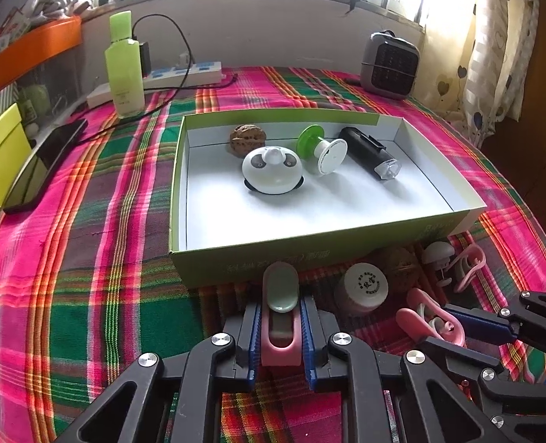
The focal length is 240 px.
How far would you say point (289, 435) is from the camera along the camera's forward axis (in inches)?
3.12

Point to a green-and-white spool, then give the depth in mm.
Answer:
[321, 152], 184 mm

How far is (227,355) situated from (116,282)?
0.096 m

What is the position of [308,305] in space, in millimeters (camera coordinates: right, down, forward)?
(15, 36, 98)

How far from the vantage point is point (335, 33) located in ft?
1.543

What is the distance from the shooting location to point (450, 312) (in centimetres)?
10.8

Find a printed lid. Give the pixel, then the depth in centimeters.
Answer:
[362, 288], 11.5 centimeters

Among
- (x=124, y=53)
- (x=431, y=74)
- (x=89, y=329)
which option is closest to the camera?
(x=89, y=329)

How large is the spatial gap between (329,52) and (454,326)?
2.153ft

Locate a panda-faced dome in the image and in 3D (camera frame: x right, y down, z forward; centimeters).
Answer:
(273, 169), at (0.0, -3.7, 17.1)

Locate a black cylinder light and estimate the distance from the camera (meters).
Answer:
(370, 154), 0.199 meters

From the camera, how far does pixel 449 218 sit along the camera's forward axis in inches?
5.40

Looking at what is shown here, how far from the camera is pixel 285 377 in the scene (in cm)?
9.9

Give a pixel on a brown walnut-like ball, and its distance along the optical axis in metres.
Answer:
(401, 267), 0.119 metres

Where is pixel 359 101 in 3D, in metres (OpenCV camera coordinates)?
(0.141, -0.200, 0.346)

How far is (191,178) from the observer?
0.182 meters

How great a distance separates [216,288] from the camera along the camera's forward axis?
128mm

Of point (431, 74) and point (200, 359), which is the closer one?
point (200, 359)

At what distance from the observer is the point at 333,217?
167mm

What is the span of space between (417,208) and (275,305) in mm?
157

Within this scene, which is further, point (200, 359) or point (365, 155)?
point (365, 155)

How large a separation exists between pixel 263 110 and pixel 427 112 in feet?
1.351

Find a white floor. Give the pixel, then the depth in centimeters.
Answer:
[312, 211], 17.0 centimeters
